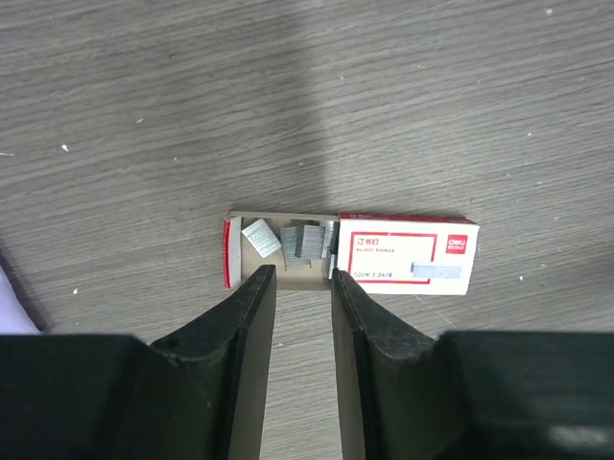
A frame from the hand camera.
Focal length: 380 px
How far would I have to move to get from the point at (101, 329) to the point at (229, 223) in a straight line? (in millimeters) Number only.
95
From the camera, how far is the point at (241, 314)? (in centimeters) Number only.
9.4
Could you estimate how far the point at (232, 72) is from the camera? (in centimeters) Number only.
16.4
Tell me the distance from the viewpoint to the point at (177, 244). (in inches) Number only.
7.4
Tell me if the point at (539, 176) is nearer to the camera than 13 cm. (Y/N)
N
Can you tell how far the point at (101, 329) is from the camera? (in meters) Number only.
0.199
